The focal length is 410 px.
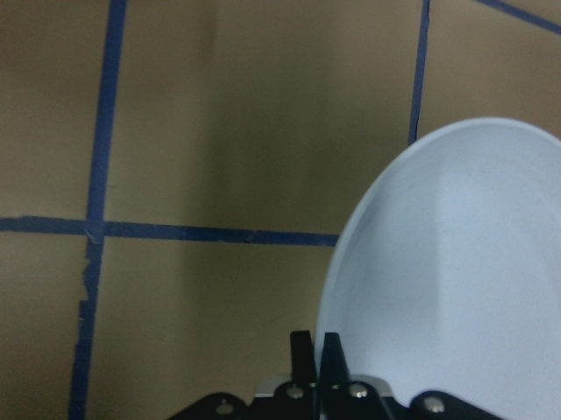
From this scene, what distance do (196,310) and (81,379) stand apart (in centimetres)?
8.2

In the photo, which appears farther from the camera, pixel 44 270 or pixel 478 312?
pixel 44 270

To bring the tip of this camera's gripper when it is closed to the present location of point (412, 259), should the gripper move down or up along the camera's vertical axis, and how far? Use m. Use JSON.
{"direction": "up", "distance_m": 0.034}

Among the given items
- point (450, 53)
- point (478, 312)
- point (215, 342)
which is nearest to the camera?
point (478, 312)

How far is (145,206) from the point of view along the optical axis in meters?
0.267

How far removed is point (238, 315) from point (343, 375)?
18.2 centimetres

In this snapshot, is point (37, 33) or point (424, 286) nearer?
point (424, 286)

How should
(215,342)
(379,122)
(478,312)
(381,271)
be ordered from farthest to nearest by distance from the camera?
(379,122) > (215,342) > (478,312) > (381,271)

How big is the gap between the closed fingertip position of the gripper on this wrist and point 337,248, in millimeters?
45

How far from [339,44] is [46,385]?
0.314 m

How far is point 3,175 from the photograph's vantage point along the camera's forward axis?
9.27 inches

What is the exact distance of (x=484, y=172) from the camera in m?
0.204

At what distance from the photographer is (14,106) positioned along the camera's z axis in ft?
0.775

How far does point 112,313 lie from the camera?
262 millimetres

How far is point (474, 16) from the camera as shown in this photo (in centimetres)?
37.6

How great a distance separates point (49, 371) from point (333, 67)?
289 mm

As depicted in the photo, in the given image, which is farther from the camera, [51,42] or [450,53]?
[450,53]

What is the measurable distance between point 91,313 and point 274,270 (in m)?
0.127

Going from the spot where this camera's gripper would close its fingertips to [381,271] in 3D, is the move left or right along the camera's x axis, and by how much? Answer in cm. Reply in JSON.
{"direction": "right", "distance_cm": 3.4}

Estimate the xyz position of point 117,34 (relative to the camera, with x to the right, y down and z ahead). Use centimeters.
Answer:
(-10.5, -11.2, 25.6)

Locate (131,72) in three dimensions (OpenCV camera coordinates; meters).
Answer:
(-0.097, -0.090, 0.261)

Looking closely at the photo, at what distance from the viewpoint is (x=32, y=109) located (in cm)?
24.0

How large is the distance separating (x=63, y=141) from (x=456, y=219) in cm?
23.0

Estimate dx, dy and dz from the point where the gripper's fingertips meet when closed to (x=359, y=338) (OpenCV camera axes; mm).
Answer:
(24, 2, 30)

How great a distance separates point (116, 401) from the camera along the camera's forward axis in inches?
10.45

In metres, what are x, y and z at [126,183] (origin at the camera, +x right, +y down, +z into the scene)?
(-0.101, -0.018, 0.262)

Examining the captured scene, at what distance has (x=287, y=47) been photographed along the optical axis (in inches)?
11.93
